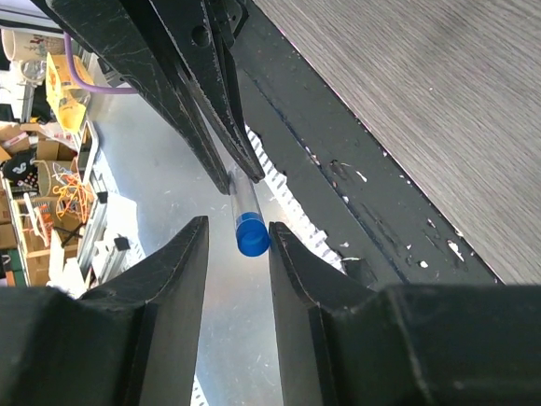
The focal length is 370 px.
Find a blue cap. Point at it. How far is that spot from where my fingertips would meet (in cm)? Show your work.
Where the fingertips would meet: at (237, 225), depth ≈ 14.9 cm
Blue cap: at (252, 232), depth ≈ 13.9 cm
Ahead = object depth - fingertip depth = 13.9 - 14.9 = -1.0 cm
Right of the fingertips ≈ 0.6 cm
Down from the fingertips ≈ 0.1 cm
Straight-line distance = √(ahead² + right² + down²) = √((-1.0)² + 0.6² + 0.1²) = 1.2 cm
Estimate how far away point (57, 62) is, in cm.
80.0
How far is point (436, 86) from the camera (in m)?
0.271
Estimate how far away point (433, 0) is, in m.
0.268
